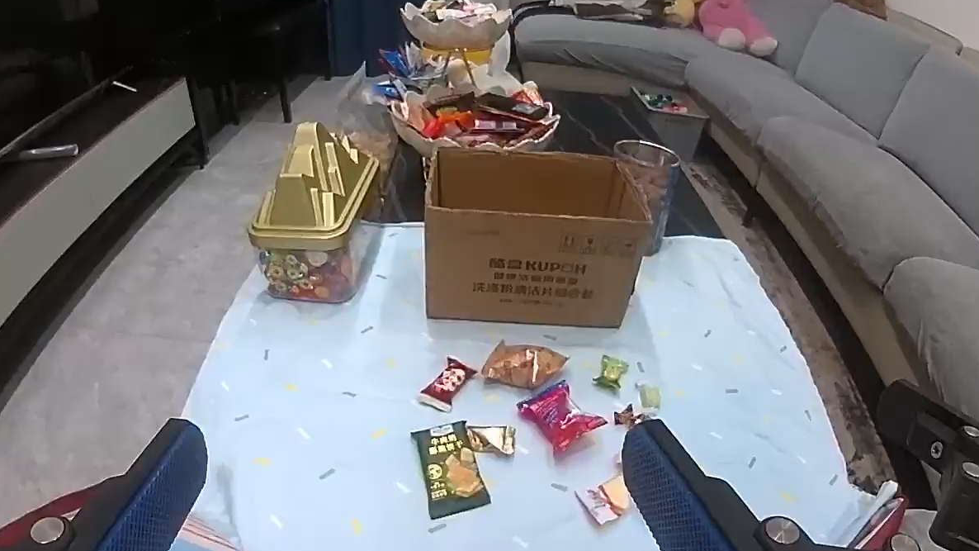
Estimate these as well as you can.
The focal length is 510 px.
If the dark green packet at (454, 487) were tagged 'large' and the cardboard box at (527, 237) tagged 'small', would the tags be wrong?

yes

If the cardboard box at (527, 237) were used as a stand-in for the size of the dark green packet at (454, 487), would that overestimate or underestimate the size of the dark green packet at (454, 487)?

overestimate

